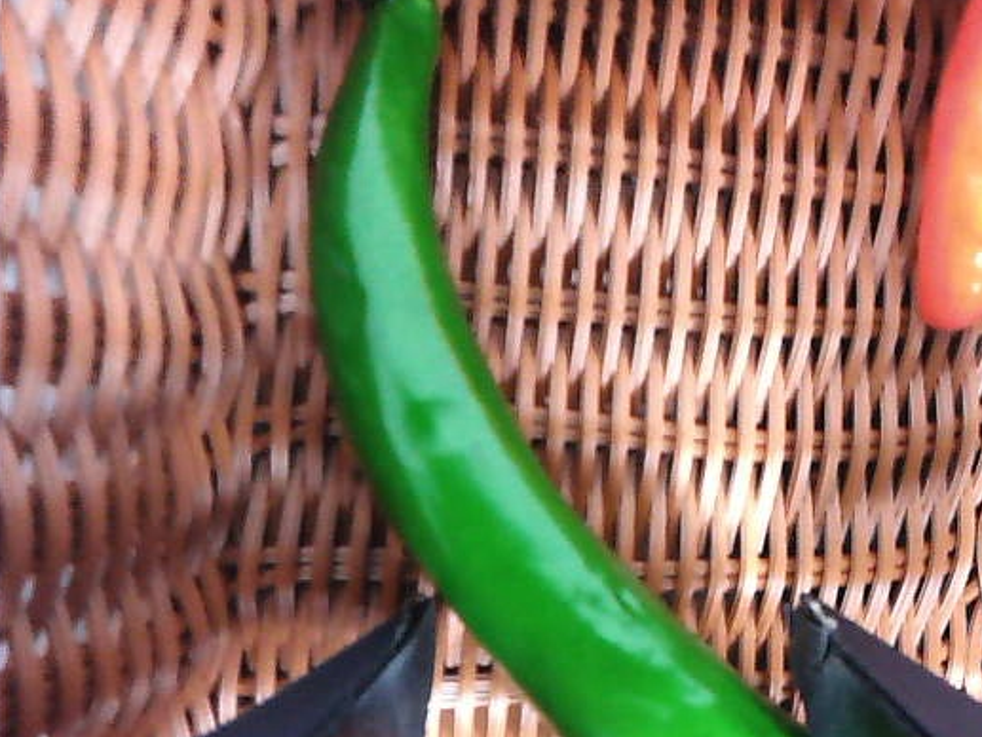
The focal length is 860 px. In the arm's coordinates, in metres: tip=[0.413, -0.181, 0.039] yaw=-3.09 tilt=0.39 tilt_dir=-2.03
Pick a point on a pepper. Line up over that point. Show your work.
Pepper: at (506, 548)
Going straight down, the gripper lands at: (615, 625)
Offset right in the picture ~ -0.017 m
Offset up in the picture ~ 0.014 m
Picture right, in the arm's axes = (cos(yaw), sin(yaw)) = (cos(-3.09), sin(-3.09)) = (-0.999, -0.052)
Picture up, in the arm's axes = (-sin(yaw), cos(yaw)) = (0.052, -0.999)
Move = offset right * picture right + offset up * picture up = -0.017 * (-0.999, -0.052) + 0.014 * (0.052, -0.999) = (0.018, -0.013) m
New position = tip + move = (0.413, -0.181) + (0.018, -0.013) = (0.431, -0.194) m
Length of the move = sqrt(0.018**2 + (-0.013)**2) = 0.022 m
Lined up before moving (within 0.02 m)? 0.022 >= 0.02, so no
